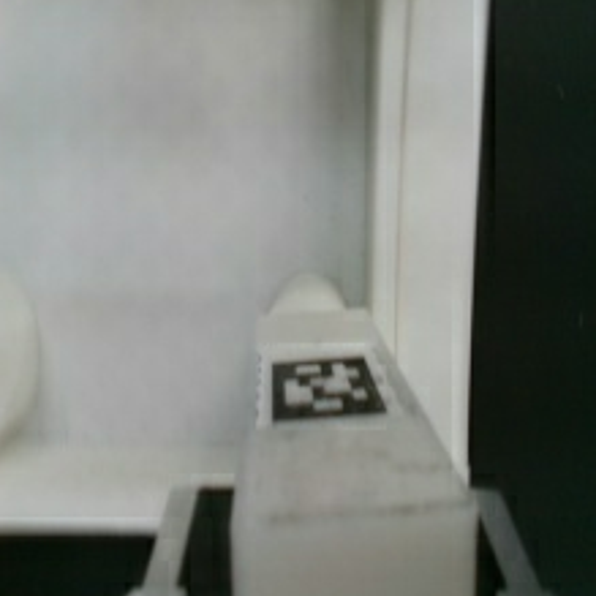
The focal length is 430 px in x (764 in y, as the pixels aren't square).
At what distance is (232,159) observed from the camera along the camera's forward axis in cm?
14.9

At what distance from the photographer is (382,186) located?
0.12 m

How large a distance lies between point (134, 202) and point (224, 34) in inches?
1.80

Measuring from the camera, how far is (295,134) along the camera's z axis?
0.15 metres

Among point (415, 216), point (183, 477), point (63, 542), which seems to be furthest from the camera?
point (63, 542)

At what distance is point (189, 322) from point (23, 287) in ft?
0.20

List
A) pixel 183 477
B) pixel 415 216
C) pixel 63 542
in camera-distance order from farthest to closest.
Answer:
1. pixel 63 542
2. pixel 183 477
3. pixel 415 216

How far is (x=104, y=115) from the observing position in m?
0.15

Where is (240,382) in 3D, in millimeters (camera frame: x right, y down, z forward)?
(-21, 17, 155)

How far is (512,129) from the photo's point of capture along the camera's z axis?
0.14m

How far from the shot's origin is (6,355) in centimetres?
15.1

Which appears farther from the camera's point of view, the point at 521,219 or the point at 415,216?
the point at 521,219

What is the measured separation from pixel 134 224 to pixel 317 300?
67mm

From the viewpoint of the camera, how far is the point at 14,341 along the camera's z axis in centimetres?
15.3

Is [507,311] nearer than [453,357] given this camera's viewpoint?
No

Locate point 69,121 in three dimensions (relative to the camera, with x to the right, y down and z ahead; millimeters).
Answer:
(-80, -35, 151)

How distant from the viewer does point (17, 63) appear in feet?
0.49

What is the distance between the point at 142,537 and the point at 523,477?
0.14m

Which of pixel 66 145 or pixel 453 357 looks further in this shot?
pixel 66 145

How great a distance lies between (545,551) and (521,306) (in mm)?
51

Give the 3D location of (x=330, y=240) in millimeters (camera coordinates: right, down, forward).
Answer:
(11, -11, 149)

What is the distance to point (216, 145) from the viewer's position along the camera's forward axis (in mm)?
149
